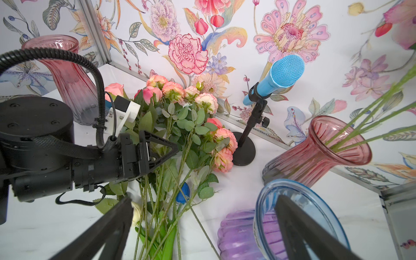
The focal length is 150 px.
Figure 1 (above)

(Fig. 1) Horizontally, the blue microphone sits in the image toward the right.
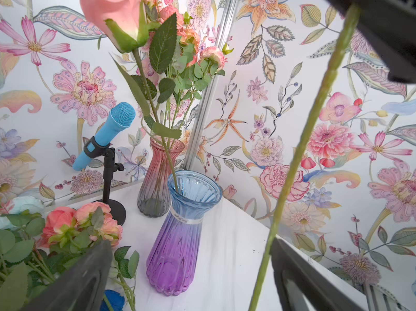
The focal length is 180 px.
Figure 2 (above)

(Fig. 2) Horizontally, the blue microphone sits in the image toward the left.
